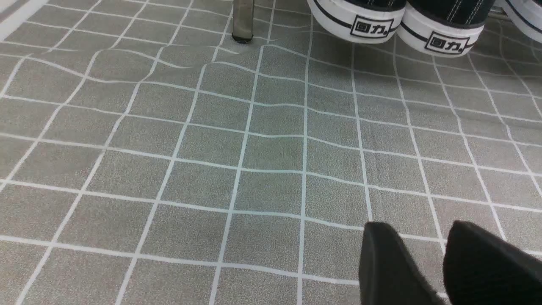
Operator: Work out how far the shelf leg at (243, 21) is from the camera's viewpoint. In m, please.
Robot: 0.41 metres.
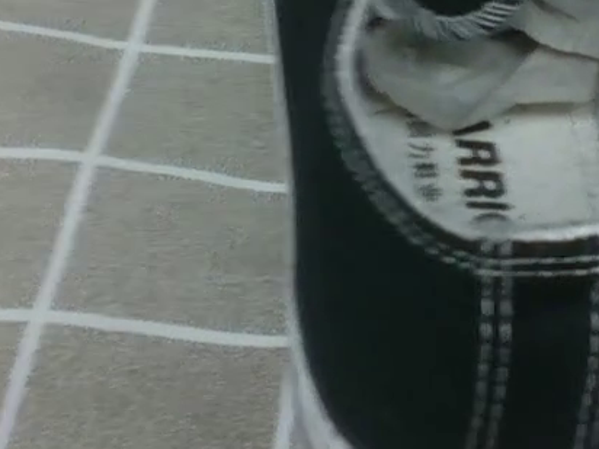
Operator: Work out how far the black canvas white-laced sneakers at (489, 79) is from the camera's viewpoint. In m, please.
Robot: 0.26 metres.
